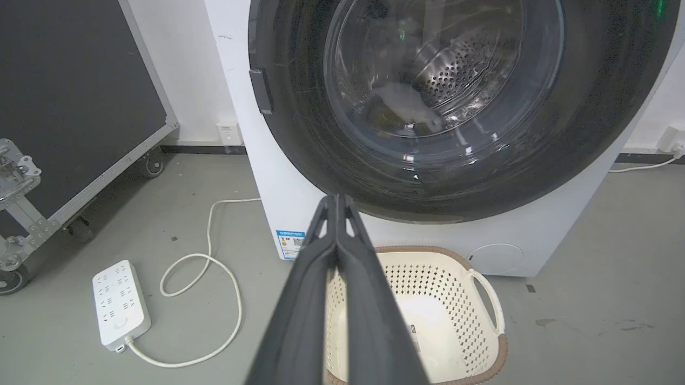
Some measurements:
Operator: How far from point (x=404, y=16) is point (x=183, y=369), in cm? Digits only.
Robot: 74.9
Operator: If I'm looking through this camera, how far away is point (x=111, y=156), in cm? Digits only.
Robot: 82.1
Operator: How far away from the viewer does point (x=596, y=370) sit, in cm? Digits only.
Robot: 47.9
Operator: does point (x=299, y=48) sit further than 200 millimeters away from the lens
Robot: yes
